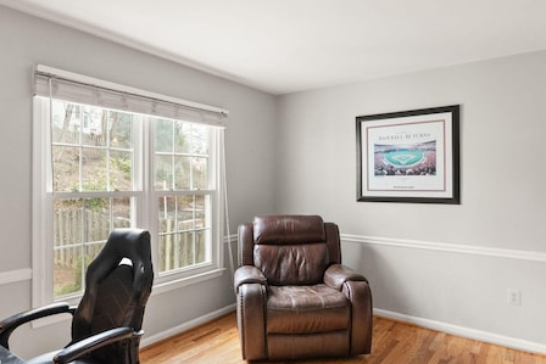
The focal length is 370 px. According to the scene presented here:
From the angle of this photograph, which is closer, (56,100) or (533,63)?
(56,100)

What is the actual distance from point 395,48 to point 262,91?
1.69 m

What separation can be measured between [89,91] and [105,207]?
84 centimetres

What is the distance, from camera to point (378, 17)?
244cm

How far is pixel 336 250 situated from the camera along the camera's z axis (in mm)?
3533

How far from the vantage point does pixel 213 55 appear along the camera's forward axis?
10.2ft

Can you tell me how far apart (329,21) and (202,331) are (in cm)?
274

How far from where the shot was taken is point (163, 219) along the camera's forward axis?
10.5 ft

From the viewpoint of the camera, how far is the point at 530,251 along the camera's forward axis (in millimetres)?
3039

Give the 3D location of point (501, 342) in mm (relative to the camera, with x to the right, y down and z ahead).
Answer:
(1886, 1333, 3135)

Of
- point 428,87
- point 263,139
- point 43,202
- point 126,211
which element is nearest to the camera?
point 43,202

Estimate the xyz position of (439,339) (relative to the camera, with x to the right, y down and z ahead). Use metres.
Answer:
(1.43, 1.36, 3.25)

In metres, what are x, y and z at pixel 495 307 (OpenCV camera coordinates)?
(1.86, 1.06, 3.18)

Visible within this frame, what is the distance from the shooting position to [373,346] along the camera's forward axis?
306 centimetres

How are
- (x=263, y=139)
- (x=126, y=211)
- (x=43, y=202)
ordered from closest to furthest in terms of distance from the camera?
(x=43, y=202), (x=126, y=211), (x=263, y=139)

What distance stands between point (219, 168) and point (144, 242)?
6.36ft

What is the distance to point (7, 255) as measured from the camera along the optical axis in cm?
218

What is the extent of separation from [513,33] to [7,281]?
12.2 ft

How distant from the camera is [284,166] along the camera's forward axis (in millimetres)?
4400

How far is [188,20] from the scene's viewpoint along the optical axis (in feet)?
7.96

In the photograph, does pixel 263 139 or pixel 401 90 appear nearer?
pixel 401 90

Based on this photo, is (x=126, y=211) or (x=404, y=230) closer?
(x=126, y=211)

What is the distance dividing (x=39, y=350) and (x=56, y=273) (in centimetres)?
48
